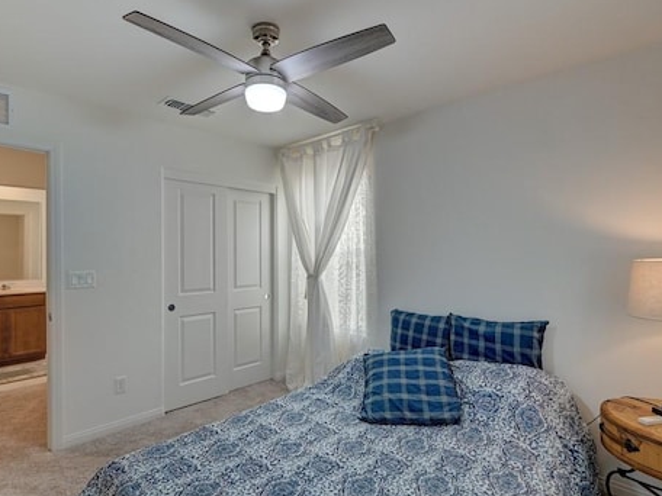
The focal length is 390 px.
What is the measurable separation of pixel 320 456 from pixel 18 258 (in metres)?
6.34

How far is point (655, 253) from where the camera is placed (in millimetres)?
2146

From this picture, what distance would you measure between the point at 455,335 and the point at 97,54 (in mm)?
2760

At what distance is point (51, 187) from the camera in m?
2.64

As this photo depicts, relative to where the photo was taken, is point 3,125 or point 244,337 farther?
point 244,337

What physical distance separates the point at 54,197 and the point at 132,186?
1.82 feet

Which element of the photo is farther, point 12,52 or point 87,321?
point 87,321

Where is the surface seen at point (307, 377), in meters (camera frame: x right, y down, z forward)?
(-0.24, 1.24, 3.66)

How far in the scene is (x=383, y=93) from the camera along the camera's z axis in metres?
2.70

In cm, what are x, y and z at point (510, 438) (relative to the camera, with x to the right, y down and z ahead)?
(83, 89, 183)

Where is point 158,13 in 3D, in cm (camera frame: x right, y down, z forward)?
(-80, -108, 176)

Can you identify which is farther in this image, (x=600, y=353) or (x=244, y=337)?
(x=244, y=337)

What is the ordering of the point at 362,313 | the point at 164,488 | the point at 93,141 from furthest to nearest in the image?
the point at 362,313 > the point at 93,141 > the point at 164,488

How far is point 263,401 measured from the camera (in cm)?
353

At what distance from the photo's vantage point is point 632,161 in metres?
2.22

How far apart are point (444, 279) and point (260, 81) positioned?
1.92 meters

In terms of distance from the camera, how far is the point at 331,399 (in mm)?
2300

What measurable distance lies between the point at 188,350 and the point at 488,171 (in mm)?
2886

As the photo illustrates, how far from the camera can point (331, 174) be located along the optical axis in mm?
3575

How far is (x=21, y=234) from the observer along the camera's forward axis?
19.1 feet

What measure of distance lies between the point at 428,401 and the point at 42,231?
6.29m

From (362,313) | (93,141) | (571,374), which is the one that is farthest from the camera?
(362,313)

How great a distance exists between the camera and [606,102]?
2301 mm
